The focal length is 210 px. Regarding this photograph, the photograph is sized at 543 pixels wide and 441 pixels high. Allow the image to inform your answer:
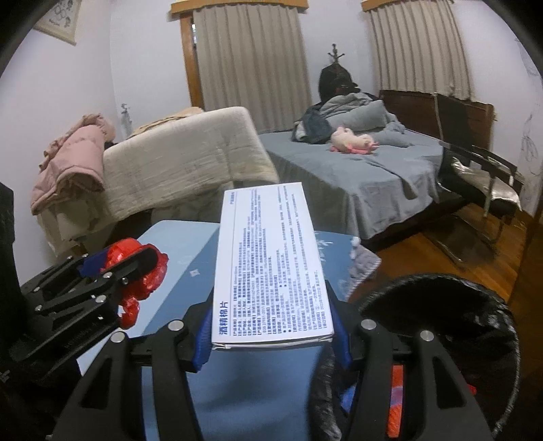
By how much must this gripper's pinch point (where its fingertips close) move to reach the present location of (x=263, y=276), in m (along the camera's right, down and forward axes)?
(-0.005, -0.014, -0.030)

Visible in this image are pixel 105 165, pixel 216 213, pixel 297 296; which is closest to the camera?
pixel 297 296

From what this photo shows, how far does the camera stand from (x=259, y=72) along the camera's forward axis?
2111mm

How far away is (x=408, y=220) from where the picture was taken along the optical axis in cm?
101.4

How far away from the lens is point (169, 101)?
1.962 metres

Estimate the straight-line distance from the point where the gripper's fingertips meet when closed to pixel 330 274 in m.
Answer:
0.246

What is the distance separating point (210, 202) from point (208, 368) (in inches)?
70.50

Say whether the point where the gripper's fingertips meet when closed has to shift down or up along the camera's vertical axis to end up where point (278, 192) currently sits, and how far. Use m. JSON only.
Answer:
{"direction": "up", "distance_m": 0.062}

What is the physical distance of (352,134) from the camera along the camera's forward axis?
112.9 cm

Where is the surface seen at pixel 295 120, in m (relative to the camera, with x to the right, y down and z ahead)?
(0.333, -1.549, 2.616)

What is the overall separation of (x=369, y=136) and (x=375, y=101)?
1.700 feet

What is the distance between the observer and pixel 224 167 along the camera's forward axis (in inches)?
28.25

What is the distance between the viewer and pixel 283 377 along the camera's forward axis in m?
0.213

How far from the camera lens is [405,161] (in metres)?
0.964

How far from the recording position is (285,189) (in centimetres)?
13.6

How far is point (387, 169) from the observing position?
88.6 centimetres

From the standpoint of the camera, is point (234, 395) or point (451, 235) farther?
point (451, 235)

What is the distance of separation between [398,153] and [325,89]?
2.049m

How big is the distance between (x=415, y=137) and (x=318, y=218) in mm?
1533

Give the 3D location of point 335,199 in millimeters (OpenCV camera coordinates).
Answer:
(269, -136, 851)

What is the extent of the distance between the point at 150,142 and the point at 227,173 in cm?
30.7

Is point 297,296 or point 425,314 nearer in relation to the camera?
point 297,296

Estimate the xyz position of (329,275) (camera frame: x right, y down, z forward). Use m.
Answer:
(0.099, 0.077, 0.349)

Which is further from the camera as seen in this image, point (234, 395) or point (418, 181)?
point (418, 181)

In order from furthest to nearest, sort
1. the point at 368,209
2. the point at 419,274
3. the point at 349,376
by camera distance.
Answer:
the point at 368,209
the point at 419,274
the point at 349,376

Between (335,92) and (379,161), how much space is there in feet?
7.225

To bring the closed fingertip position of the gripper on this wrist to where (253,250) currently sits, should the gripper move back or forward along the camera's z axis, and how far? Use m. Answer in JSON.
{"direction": "back", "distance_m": 0.020}
